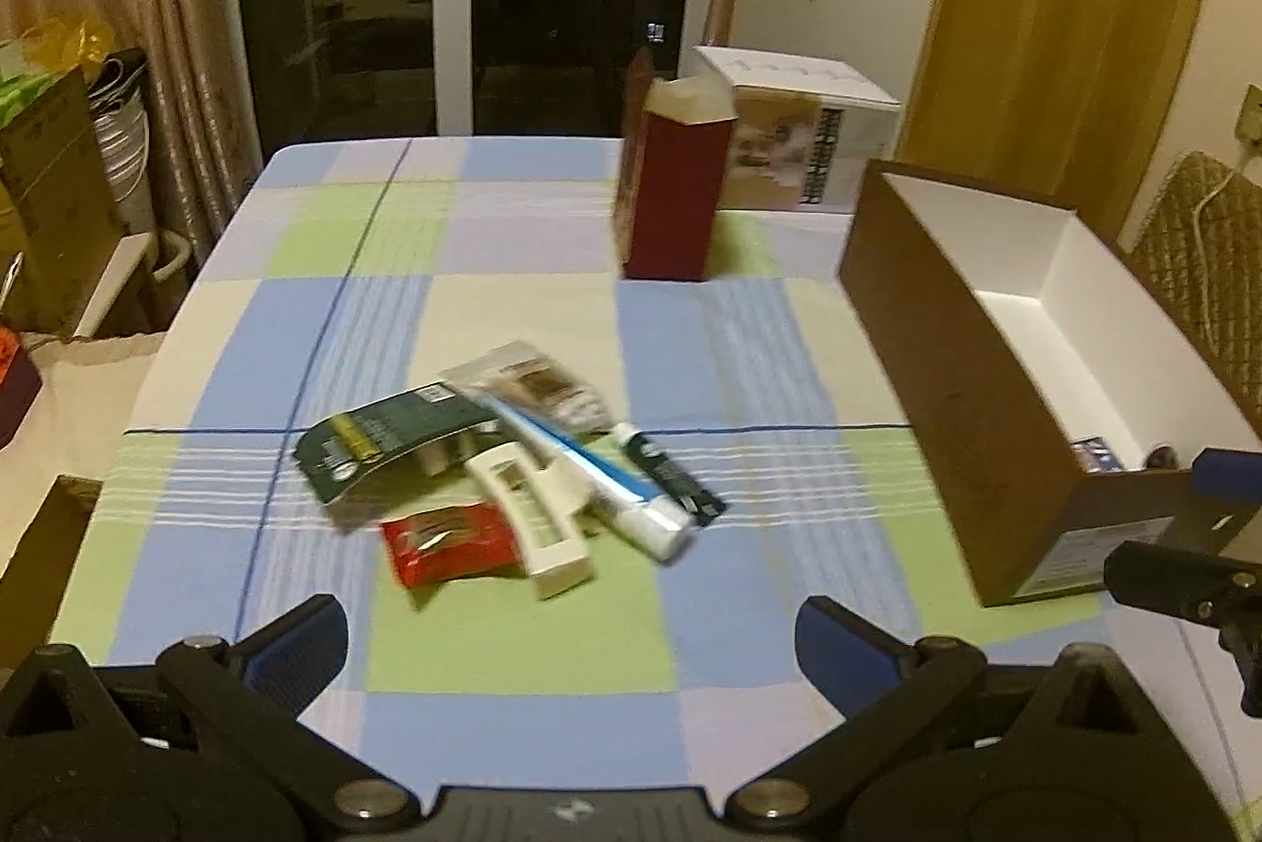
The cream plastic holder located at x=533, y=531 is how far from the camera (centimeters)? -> About 34.2 cm
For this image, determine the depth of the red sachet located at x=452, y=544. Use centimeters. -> About 33.4 cm
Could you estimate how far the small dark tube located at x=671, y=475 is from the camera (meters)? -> About 0.398 m
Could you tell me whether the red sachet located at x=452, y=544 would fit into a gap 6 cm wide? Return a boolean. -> True
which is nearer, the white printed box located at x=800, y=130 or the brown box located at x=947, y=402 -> The brown box
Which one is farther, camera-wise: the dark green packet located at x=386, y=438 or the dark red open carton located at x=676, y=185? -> The dark red open carton
